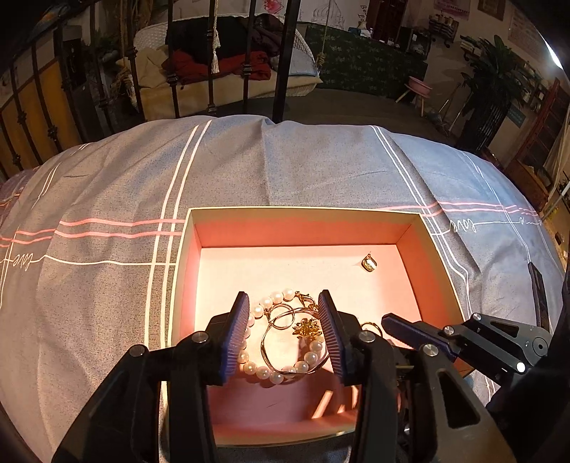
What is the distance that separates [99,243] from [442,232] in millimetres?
388

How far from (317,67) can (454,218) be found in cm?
129.7

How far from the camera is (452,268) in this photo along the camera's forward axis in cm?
19.8

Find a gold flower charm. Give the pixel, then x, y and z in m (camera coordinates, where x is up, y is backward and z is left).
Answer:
[308,328], at (-0.064, -0.149, -0.017)

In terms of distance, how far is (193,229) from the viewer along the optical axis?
0.503 feet

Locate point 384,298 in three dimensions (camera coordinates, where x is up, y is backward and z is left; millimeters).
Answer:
(-51, -174, -88)

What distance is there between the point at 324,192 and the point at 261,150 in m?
0.092

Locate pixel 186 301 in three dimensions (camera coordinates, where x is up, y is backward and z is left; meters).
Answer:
(-0.040, -0.129, 0.064)

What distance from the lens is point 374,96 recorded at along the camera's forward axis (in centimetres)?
203.0

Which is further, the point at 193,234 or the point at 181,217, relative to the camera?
the point at 181,217

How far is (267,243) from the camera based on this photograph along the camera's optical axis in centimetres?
18.4

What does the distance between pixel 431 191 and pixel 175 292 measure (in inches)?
12.92

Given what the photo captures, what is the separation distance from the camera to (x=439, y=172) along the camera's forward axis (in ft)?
0.985

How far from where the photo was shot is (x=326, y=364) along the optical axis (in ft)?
0.450

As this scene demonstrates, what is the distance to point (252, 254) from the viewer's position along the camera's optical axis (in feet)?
0.598

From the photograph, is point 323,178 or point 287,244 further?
point 323,178

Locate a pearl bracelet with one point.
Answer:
(271, 374)

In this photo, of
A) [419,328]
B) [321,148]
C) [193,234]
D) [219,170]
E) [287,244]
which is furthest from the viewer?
[321,148]

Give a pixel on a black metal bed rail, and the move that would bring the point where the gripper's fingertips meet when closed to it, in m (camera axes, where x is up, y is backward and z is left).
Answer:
(281, 61), offset (0.592, -0.383, 0.009)

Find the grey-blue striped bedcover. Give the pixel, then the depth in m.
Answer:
(285, 171), 0.243 m

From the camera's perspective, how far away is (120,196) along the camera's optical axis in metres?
0.180

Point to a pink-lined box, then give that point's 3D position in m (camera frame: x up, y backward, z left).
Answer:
[303, 228], at (0.009, -0.173, -0.015)

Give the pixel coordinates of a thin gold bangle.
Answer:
(281, 321)
